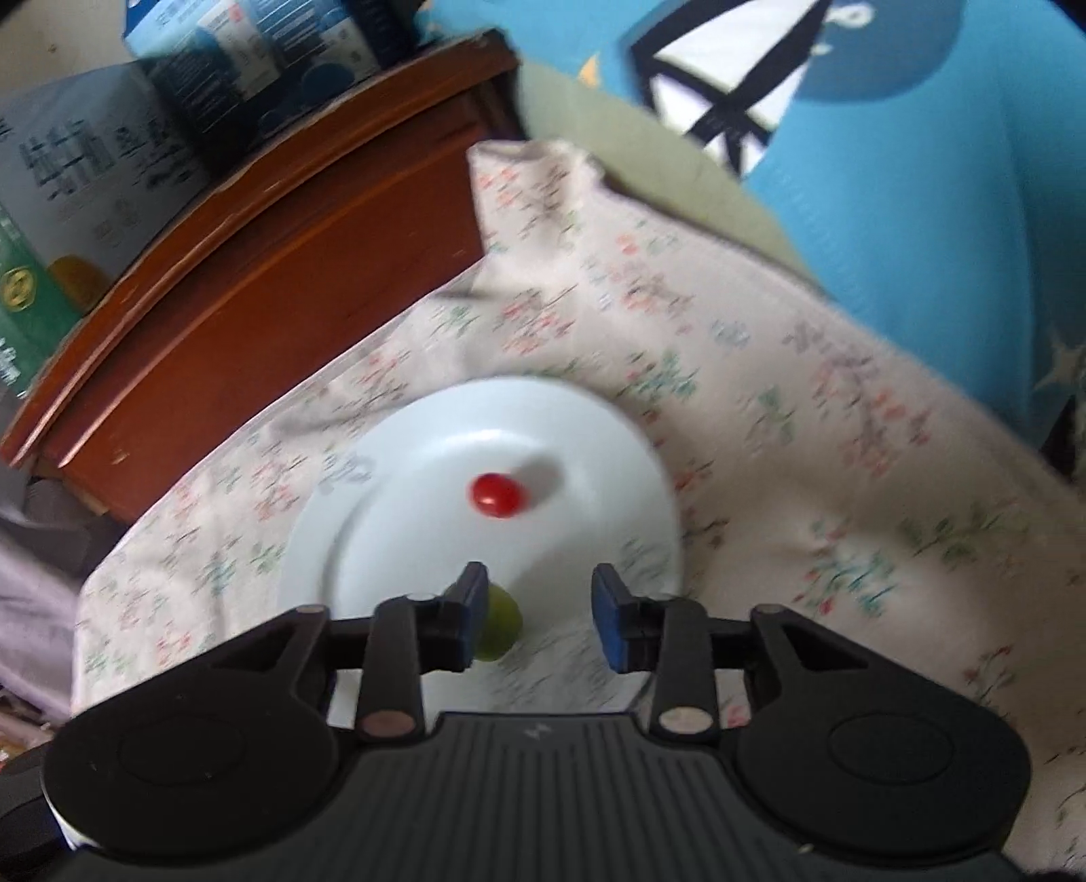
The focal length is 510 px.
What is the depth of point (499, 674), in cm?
18.6
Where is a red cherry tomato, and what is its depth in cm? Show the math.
Position in the image: (495, 494)
Edges: (469, 490), (526, 501)
Apparent size = √((526 - 469)² + (501 - 490)²) = 58 px
Physical size ≈ 2.6 cm
Depth = focal length · physical size / apparent size = 510 · 2.6 / 58 = 22.9 cm
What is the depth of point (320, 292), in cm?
30.4
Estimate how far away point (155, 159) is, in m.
0.314
